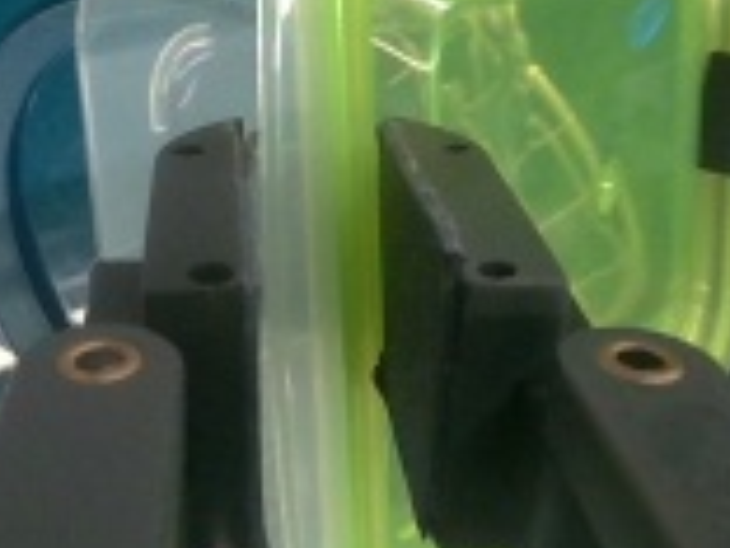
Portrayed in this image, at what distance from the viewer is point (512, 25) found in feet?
0.64

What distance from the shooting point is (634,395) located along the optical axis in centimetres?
7.6

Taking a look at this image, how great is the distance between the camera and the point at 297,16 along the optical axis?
10.3 cm

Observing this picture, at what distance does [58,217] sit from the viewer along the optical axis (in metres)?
0.17

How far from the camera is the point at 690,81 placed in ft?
0.70

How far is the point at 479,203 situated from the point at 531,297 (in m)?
0.01

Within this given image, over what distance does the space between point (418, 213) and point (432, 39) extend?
104 mm

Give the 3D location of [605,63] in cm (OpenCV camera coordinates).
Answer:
(4.6, -4.1, 20.4)

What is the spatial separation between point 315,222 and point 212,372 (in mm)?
25

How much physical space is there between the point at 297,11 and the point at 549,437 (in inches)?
1.96

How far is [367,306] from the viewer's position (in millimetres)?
105

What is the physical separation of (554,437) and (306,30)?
48mm

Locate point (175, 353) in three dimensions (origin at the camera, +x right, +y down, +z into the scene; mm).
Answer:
(-15, 6, 76)

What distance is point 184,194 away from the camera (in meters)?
0.10

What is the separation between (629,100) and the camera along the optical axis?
20.9cm

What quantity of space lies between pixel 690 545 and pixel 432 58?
142 millimetres

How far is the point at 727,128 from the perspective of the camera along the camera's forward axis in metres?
0.21

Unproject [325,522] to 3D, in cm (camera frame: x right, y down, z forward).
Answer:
(-0.5, 2.8, 11.6)
